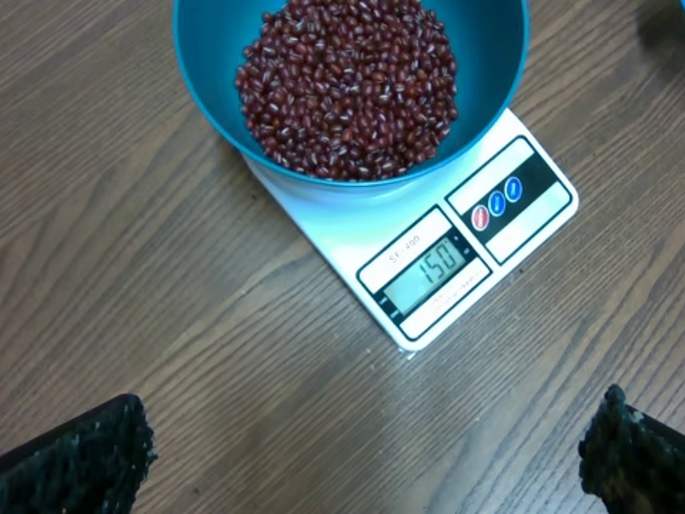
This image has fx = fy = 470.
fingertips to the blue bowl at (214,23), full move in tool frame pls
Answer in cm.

Left: 8.5 cm, up: 7.7 cm, forward: 19.9 cm

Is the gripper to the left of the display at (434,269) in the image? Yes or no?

Yes

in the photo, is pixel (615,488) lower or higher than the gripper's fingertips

Lower

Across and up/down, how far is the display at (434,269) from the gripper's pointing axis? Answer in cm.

Right: 3.5 cm, down: 5.9 cm

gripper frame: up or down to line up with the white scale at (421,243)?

Down

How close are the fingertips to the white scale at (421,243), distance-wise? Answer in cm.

19.7 cm

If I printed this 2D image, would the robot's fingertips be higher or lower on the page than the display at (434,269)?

Lower

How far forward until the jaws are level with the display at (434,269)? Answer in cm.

18.3 cm

